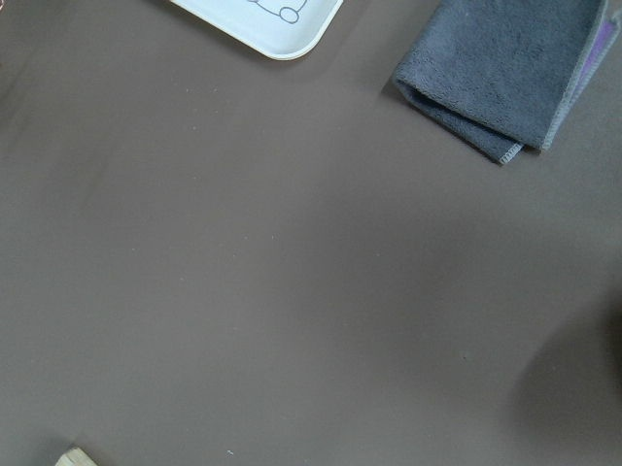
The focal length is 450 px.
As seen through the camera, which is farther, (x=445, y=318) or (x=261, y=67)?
(x=261, y=67)

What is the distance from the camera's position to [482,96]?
0.341m

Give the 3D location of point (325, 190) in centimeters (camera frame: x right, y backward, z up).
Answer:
(1.1, -37.0, 3.4)

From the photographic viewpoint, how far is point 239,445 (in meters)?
0.370

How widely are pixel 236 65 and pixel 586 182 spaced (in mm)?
296

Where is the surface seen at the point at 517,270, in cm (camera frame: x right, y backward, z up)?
(15.5, -33.9, -2.9)

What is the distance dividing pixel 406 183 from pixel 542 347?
0.519ft

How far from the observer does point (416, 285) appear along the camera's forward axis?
1.154 feet

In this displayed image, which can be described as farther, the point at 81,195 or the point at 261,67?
the point at 81,195

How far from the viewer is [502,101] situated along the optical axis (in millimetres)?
339

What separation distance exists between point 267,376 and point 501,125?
0.269 metres

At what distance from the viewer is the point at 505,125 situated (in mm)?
336

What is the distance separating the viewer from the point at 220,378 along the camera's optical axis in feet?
1.236

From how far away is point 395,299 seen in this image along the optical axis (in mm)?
354

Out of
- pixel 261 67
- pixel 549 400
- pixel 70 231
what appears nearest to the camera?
pixel 549 400

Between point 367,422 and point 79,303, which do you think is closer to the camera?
point 367,422

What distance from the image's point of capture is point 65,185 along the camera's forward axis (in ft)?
1.365

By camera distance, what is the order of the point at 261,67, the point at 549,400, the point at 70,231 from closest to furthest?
the point at 549,400 < the point at 261,67 < the point at 70,231

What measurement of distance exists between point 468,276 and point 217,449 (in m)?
0.249

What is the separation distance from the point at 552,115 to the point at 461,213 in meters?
0.096

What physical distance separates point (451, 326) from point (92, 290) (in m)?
0.311

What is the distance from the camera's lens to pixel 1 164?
1.415 ft

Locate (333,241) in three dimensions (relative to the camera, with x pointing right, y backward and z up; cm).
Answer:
(1.8, -36.6, -0.8)
